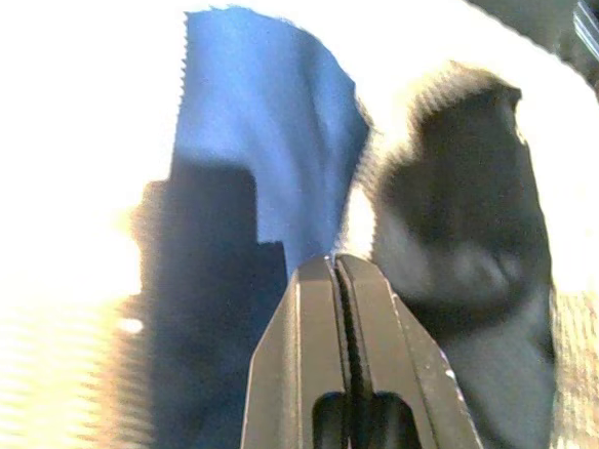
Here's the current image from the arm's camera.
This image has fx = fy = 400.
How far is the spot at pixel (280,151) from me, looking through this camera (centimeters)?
Its depth is about 16.8 cm.
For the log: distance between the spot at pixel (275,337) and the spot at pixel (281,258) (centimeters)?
It's about 8.8 cm.
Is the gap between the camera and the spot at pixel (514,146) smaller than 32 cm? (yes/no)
yes
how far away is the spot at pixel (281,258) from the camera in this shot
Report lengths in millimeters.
The depth is 167 mm.
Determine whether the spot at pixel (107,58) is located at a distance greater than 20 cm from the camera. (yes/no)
no
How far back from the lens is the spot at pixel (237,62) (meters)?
Maybe 0.165 m.
